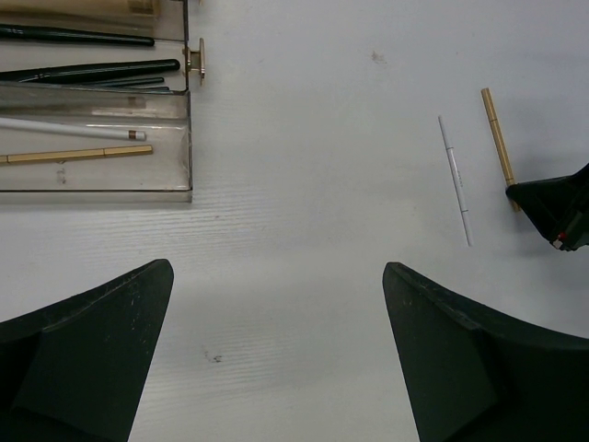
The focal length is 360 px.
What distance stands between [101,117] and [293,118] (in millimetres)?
178

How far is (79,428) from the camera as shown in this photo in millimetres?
86

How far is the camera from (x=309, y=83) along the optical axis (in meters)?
0.374

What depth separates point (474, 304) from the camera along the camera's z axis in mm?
96

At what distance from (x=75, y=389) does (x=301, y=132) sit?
12.55 inches

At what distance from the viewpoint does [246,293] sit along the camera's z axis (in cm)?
33.8

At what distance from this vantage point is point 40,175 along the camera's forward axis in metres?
0.303

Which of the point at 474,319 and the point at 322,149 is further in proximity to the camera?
the point at 322,149

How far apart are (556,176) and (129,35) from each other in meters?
0.507

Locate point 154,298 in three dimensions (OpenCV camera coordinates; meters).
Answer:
(-0.050, 0.026, 0.131)

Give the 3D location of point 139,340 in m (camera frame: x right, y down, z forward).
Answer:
(-0.050, 0.038, 0.119)

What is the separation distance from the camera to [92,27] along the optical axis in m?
0.322

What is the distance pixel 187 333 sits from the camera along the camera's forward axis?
32.1 cm

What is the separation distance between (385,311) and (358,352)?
4.9 centimetres

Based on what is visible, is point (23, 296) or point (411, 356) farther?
point (23, 296)

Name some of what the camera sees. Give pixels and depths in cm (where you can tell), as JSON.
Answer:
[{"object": "white stick", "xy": [74, 129], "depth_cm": 31.0}, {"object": "clear acrylic organizer", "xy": [180, 138]}, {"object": "gold stick", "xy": [498, 143], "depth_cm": 42.5}, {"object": "white pencil", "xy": [455, 180], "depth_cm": 40.7}]

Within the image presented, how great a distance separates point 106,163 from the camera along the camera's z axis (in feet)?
1.040
